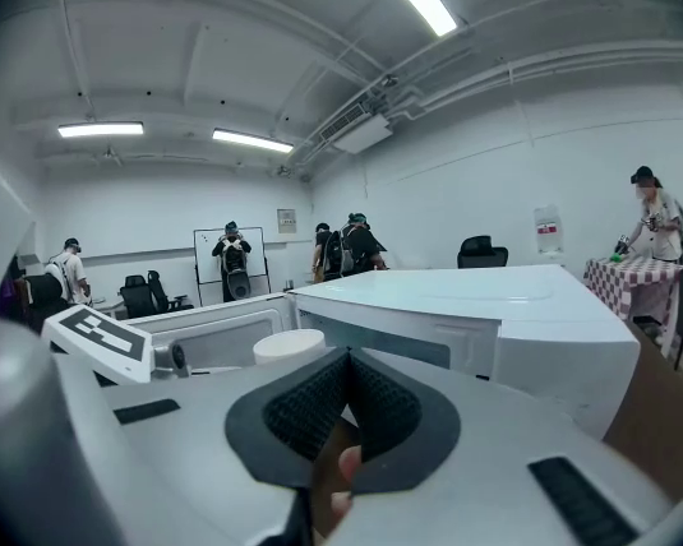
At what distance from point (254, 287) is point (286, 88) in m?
3.237

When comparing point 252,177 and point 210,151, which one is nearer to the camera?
point 210,151

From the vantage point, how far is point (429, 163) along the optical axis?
2.285 metres

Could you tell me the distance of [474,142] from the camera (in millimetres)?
1772

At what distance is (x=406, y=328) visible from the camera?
187 millimetres

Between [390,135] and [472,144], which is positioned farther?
[390,135]

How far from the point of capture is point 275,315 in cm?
34.8

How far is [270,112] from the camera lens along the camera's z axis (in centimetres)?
242.0

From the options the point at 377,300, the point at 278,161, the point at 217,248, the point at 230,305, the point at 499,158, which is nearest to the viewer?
the point at 377,300

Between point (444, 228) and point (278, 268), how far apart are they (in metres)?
3.297

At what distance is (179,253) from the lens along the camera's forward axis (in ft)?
9.572

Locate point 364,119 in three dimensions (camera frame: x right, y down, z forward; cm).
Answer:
(29.4, -212.7, 219.2)

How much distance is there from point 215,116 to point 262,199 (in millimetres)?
1931

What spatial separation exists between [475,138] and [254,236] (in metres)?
3.744

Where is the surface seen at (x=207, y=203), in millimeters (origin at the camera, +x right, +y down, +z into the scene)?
(-2568, -1275, 3152)

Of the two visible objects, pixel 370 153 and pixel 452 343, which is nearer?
pixel 452 343

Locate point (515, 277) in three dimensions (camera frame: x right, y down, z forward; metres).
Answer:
(0.248, 0.011, 0.217)

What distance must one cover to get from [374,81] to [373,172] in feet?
5.127

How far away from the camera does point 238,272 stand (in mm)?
2619

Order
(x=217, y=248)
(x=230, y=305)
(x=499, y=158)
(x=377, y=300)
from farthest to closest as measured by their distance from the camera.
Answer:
(x=217, y=248), (x=499, y=158), (x=230, y=305), (x=377, y=300)

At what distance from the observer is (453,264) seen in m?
2.320

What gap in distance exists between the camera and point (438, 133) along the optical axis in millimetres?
2072

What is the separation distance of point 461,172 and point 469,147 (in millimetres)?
352
